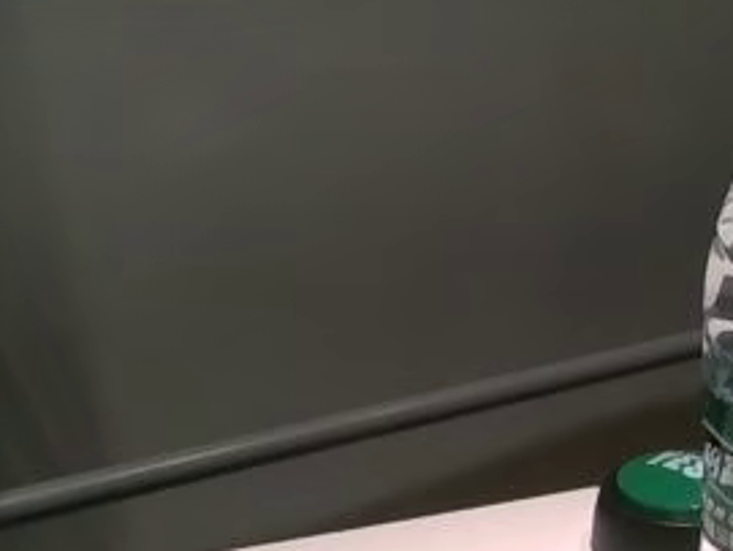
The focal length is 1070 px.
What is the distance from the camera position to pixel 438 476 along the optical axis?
1055 mm

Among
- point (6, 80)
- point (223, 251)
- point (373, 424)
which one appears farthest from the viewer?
point (223, 251)

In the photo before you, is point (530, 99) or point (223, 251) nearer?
point (223, 251)

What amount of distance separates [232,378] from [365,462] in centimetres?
16.4

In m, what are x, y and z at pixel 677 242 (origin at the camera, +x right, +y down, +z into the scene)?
(0.324, -0.033, 1.087)

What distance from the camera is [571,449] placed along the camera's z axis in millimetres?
1100

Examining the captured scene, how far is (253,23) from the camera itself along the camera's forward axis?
905mm

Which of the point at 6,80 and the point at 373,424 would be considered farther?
the point at 6,80

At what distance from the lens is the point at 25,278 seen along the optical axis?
34.80 inches

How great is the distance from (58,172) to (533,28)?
438mm

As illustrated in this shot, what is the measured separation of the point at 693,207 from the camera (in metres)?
1.084

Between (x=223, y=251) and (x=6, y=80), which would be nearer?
(x=6, y=80)

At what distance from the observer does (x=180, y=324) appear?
36.66 inches

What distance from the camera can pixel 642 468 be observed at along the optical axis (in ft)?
1.538

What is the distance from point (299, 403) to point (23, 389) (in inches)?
9.35

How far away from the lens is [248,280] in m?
0.943

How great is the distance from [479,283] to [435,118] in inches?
6.40

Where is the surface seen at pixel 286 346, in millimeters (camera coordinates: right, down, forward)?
(-70, 65, 966)

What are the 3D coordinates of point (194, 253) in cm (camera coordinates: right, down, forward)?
(-14.4, -1.7, 92.3)

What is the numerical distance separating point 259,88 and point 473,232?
24.0 cm

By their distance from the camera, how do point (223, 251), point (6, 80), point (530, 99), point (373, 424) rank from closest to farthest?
point (373, 424) < point (6, 80) < point (223, 251) < point (530, 99)

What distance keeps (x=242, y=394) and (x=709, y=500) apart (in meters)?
0.668

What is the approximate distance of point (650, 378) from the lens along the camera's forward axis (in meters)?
1.113
